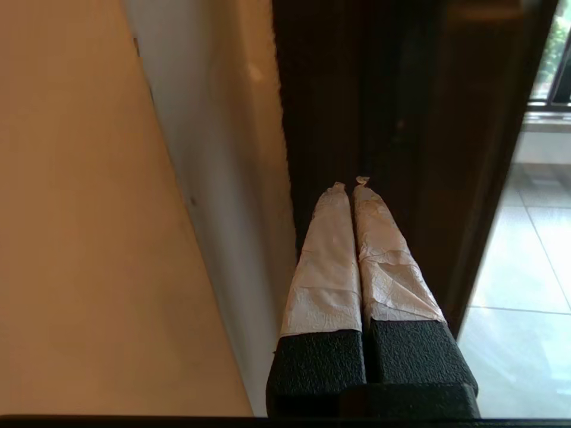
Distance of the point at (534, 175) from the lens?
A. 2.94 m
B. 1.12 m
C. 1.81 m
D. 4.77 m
C
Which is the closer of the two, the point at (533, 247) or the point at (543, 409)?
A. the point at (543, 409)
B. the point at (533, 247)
A
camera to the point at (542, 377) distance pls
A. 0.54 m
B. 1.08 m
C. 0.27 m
B
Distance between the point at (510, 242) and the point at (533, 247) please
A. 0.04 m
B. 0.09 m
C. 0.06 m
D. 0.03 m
B
